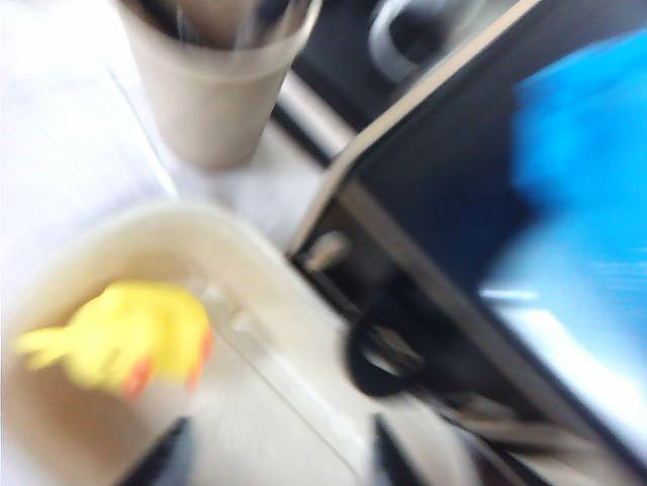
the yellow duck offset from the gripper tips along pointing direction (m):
0.066
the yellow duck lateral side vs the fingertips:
left
